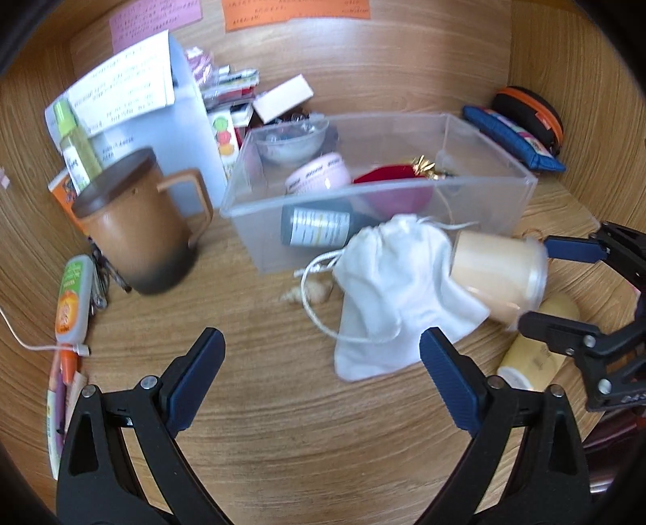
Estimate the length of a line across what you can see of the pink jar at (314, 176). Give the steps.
Real size ≈ 5.6 cm
Edges: (285, 187), (346, 166)
Size in the image = √((346 − 285)² + (187 − 166)²) = 65 px
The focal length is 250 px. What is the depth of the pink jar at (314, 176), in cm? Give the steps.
Depth = focal length × real size ÷ size in the image = 250 × 5.6 ÷ 65 = 21.5 cm
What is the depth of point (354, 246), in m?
0.158
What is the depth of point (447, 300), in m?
0.141
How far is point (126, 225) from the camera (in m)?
0.141
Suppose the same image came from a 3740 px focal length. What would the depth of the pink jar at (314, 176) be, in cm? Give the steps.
Depth = focal length × real size ÷ size in the image = 3740 × 5.6 ÷ 65 = 322.2 cm
